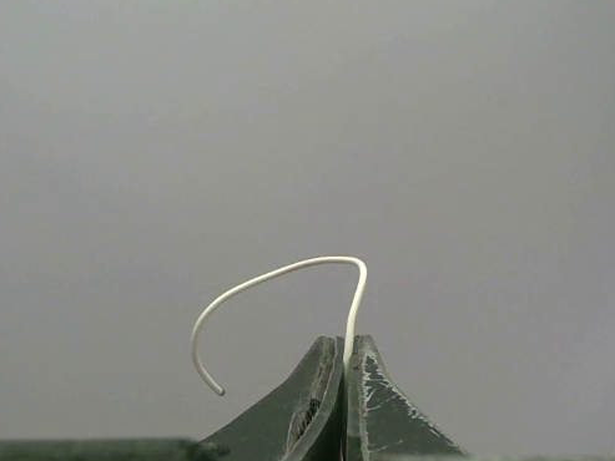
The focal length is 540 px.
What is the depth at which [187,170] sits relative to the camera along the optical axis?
1.972 feet

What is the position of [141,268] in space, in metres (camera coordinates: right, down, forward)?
(-0.175, 0.041, 0.598)

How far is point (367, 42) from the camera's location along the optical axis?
64.6cm

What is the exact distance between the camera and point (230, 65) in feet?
1.973

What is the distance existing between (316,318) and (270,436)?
0.595 m

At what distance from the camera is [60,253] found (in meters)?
0.573

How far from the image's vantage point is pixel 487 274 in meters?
0.739

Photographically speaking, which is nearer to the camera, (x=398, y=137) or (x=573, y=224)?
(x=398, y=137)

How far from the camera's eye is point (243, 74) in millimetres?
607

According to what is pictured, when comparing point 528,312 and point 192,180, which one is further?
point 528,312

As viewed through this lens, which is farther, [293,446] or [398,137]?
[398,137]

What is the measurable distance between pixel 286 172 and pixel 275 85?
98mm

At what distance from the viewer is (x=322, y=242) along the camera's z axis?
65.8 cm

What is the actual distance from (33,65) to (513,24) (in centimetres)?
57.1

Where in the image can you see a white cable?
[263,278]

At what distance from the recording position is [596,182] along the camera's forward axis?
30.95 inches

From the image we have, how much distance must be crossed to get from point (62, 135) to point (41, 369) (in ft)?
0.785

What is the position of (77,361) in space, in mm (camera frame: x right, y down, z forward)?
(-238, 139, 589)
